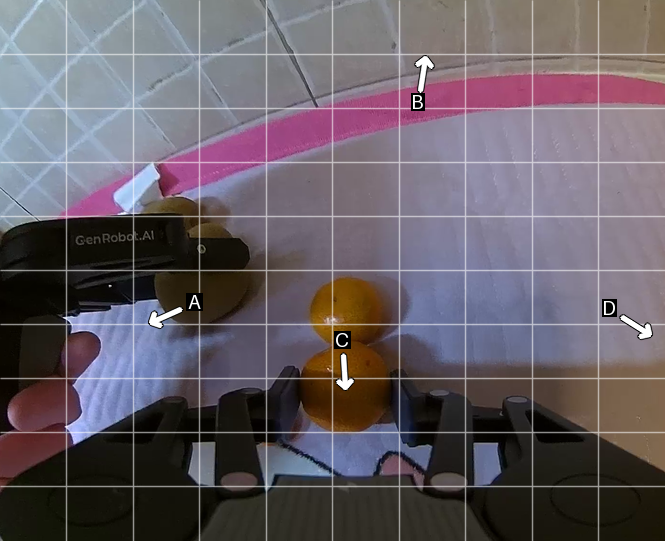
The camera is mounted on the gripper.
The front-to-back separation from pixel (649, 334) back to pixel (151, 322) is 5.1 in.
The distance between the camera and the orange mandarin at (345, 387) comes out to 4.9 in.
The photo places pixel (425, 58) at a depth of 9.4 in.
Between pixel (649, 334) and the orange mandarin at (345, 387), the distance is 6.4 in.
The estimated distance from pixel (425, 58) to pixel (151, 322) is 11.8 in.
